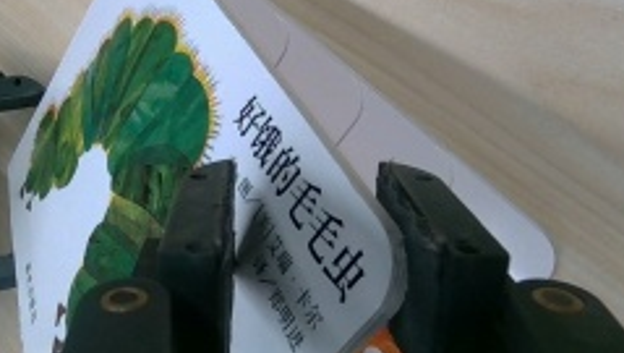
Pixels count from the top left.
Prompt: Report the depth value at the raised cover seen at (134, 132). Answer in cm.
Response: 16.8 cm

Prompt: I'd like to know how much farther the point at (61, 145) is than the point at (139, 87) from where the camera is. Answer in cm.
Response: 3.0 cm

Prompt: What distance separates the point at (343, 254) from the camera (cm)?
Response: 9.0 cm

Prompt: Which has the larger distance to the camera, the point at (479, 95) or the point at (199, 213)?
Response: the point at (479, 95)

